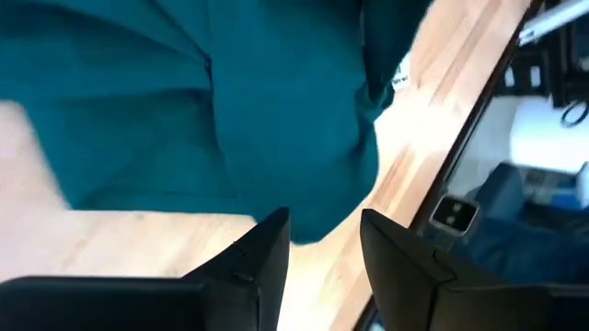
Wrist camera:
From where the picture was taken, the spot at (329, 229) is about 26 centimetres away.
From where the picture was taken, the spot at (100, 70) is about 14 centimetres away.
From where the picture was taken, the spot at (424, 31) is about 30 centimetres away.
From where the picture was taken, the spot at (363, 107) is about 25 centimetres away.
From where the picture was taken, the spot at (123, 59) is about 15 centimetres away.
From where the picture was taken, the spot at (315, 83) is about 22 centimetres away.
